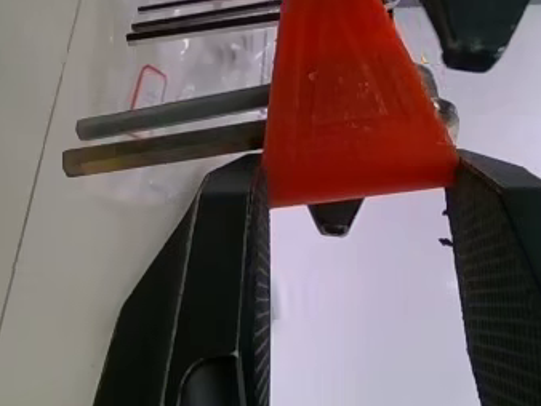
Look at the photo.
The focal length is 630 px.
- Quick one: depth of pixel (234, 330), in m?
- Roughly 0.064 meters
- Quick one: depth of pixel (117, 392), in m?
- Roughly 0.061 meters
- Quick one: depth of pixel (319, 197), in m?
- Roughly 0.094 meters
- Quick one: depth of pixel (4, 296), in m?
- Roughly 0.307 meters
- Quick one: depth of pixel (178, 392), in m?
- Roughly 0.060 meters
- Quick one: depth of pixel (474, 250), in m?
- Roughly 0.083 meters
